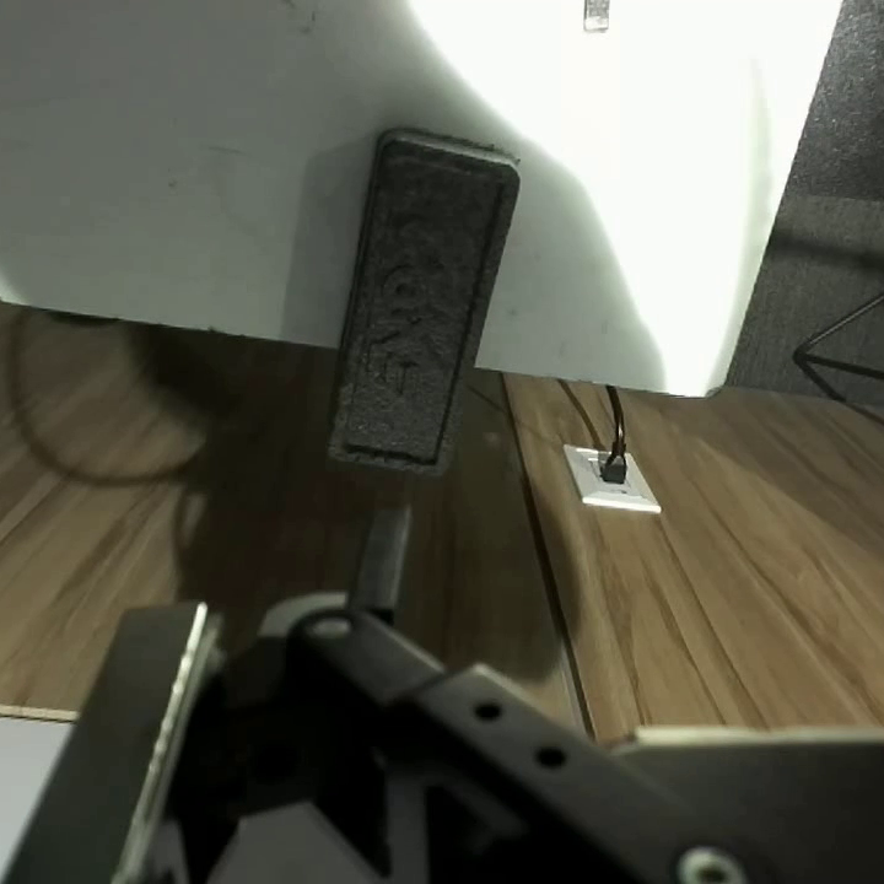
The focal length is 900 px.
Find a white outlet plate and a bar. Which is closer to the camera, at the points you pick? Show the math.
White outlet plate: pixel (625, 496), depth ≈ 99.3 cm
Bar: pixel (425, 301), depth ≈ 34.1 cm
Comparison: 34.1 < 99.3
Answer: bar
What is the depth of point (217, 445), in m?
0.925
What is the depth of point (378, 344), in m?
0.348
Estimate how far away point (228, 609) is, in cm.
66.4
